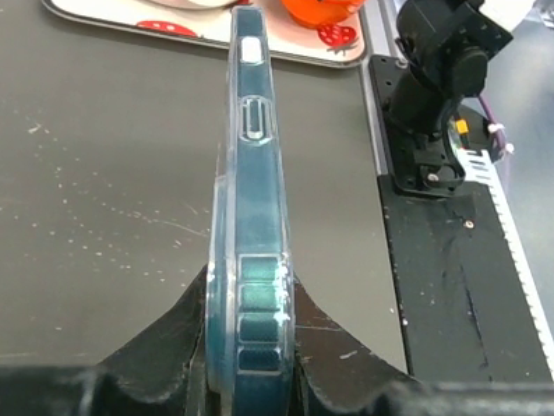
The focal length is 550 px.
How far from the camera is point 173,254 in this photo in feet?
1.365

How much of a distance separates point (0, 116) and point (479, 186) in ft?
1.471

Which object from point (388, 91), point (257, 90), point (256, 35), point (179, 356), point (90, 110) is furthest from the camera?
point (388, 91)

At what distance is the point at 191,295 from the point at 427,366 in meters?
0.337

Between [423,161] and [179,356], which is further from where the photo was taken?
[423,161]

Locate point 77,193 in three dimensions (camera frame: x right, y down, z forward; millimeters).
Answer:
(-160, -12, 426)

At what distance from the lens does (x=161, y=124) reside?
493 mm

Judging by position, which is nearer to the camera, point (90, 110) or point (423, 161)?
point (90, 110)

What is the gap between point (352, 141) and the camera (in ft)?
1.786

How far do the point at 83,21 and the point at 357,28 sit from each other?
0.312 metres

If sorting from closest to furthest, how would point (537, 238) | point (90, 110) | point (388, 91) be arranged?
point (90, 110) < point (537, 238) < point (388, 91)

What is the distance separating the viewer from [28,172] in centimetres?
42.6

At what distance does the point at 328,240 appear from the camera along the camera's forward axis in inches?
18.20

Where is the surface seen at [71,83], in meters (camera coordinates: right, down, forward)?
(-0.192, -0.117, 0.497)

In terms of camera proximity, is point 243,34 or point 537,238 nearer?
point 243,34

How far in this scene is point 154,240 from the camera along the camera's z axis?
41.8 centimetres

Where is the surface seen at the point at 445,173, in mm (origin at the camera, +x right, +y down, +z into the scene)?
(161, -33, 532)

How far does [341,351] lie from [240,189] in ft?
0.107

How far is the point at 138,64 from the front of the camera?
53.4 cm

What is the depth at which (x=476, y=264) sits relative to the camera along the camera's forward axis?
0.483 meters

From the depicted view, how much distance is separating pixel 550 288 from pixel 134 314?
35.5cm

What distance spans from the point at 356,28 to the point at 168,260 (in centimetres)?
38.8

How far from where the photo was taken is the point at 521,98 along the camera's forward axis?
657 millimetres
